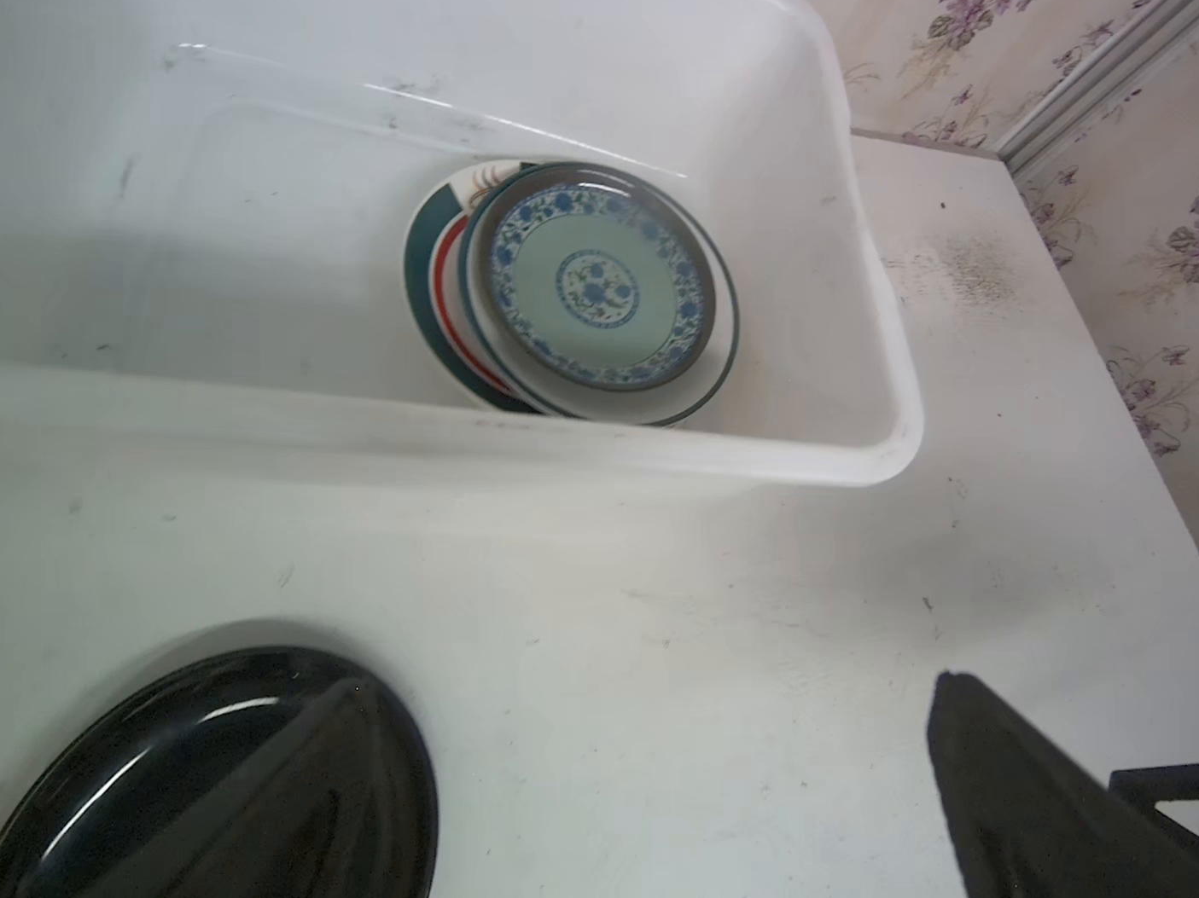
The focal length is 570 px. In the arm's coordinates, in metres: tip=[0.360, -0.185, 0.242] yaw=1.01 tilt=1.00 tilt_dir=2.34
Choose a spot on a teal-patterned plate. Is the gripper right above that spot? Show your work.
Teal-patterned plate: pixel (598, 287)
Going straight down, the gripper lands at: (496, 711)
Offset right in the image: about 0.033 m
Offset up in the image: about 0.228 m
Image right, in the arm's axes = (cos(yaw), sin(yaw)) = (cos(1.01), sin(1.01)) = (0.532, 0.847)
Image up, in the arm's axes = (-sin(yaw), cos(yaw)) = (-0.847, 0.532)
Move = offset right * image right + offset up * image up = 0.033 * (0.532, 0.847) + 0.228 * (-0.847, 0.532) = (-0.176, 0.149) m
Target = tip + move = (0.360, -0.185) + (-0.176, 0.149) = (0.184, -0.036) m
Distance to move = sqrt((-0.176)^2 + 0.149^2) = 0.231 m
Lined up (within 0.02 m)? 0.231 >= 0.02, so no
